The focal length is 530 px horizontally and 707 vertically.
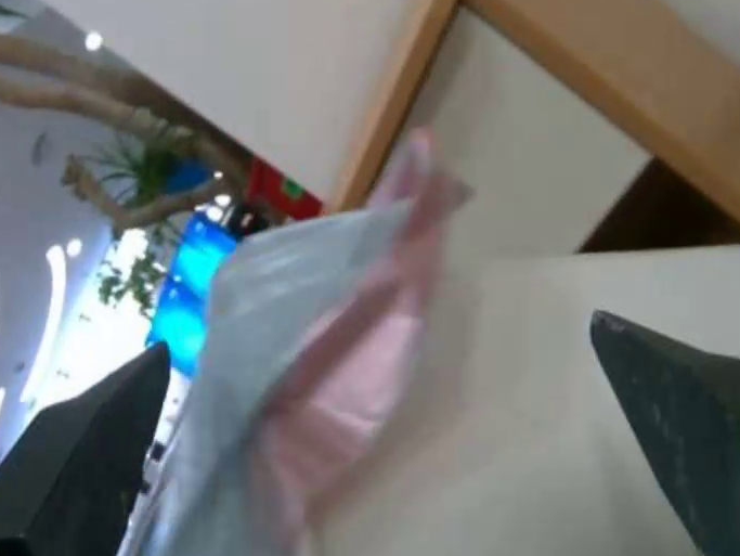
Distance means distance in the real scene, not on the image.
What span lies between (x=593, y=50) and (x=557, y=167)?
0.197ft

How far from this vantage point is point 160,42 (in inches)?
28.65

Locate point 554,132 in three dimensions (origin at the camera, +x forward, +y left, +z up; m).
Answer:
(0.362, -0.122, 0.073)

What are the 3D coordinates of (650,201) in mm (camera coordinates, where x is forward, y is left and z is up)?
(684, -352, 72)

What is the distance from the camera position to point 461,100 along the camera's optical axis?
36.0 centimetres

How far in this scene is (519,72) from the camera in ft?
1.128

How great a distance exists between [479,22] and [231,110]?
51.1cm

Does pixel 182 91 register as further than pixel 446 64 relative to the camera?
Yes

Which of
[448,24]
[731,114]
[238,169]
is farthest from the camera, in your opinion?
[238,169]

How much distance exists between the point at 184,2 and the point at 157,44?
0.069 meters

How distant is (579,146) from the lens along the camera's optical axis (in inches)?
14.35

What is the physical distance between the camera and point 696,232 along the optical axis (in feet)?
1.995

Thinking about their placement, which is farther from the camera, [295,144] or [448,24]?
[295,144]

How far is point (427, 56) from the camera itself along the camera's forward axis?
1.086 ft

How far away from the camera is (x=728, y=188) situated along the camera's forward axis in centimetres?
35.1

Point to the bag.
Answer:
(340, 375)

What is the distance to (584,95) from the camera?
34.2 centimetres

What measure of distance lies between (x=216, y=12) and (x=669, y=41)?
52.8 cm
